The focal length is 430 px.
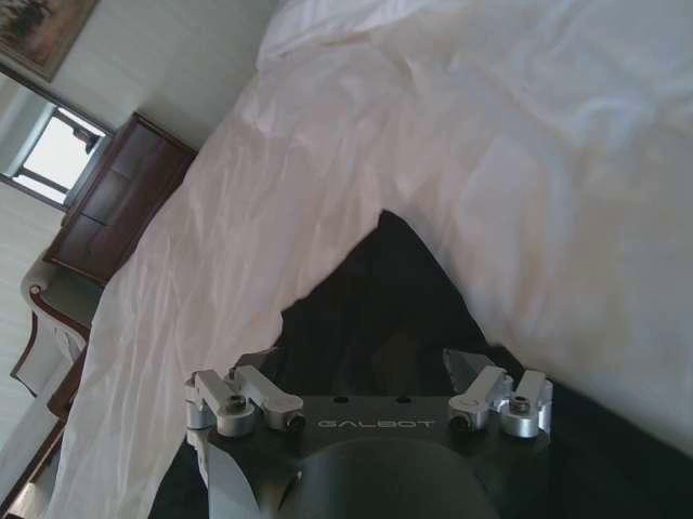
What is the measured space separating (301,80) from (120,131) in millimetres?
2199

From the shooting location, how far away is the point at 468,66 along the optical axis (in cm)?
42.7

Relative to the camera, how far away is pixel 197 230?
3.161 ft

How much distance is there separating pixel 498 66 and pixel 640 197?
210 millimetres

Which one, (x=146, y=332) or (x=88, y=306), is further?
(x=88, y=306)

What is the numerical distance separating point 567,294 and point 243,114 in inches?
45.69

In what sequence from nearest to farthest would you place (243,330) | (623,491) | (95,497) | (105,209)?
(623,491)
(243,330)
(95,497)
(105,209)

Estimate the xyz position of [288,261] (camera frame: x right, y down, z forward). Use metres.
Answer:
(-0.069, -0.002, 0.550)

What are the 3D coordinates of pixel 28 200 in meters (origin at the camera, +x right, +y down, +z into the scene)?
(-2.159, -0.427, 2.894)

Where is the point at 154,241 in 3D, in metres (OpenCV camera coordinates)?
(-0.548, -0.061, 1.234)

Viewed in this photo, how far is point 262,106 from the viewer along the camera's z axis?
1001 millimetres

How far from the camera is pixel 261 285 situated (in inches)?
22.19

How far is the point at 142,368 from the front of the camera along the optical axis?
782mm

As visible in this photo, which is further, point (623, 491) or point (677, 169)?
point (677, 169)

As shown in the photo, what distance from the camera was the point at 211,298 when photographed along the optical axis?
68.1cm

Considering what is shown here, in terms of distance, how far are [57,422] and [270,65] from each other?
266.3 centimetres

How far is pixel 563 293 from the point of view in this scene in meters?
0.256

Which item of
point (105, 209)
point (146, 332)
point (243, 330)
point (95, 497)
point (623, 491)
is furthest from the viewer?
point (105, 209)

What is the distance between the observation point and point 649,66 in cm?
28.4

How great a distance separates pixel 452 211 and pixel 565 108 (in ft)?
0.375

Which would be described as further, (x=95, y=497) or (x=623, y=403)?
(x=95, y=497)

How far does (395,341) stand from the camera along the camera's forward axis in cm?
34.0

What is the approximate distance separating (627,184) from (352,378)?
242 millimetres
